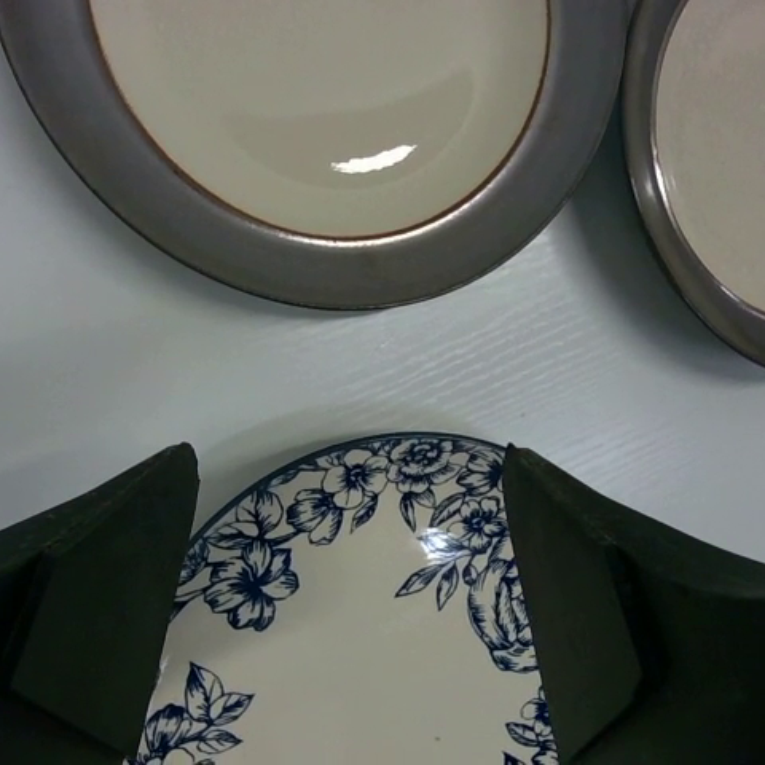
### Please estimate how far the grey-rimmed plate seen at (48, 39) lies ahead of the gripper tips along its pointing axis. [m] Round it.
0.13 m.

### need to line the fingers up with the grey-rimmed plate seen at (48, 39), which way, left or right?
Left.

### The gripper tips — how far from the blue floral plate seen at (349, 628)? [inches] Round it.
5 in.

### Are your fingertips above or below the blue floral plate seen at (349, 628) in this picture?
Above.

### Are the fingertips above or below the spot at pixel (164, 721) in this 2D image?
Above.

